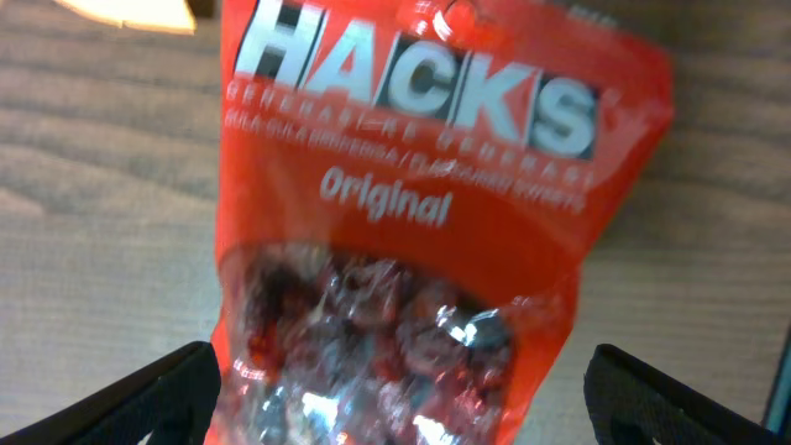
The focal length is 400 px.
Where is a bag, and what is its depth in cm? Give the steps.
Location: (443, 125)
Endpoints: (217, 217), (602, 229)
Size in the image = sqrt((602 - 217)^2 + (229 - 217)^2) = 385 px
True size ≈ 9.4 cm
Distance = focal length * true size / size in the image = 400 * 9.4 / 385 = 9.8 cm
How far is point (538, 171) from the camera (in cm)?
9.2
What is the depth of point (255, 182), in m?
0.097
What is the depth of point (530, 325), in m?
0.096
